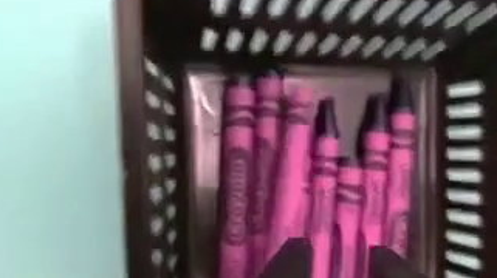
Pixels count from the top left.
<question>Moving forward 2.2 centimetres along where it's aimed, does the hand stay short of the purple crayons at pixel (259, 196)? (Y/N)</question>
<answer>Y</answer>
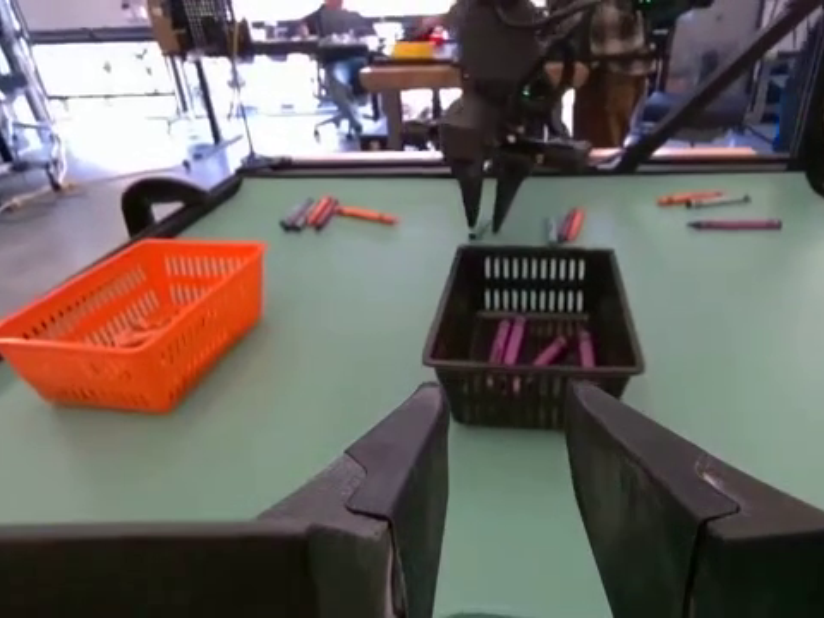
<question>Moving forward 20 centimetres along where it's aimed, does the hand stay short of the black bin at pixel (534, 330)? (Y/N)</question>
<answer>Y</answer>
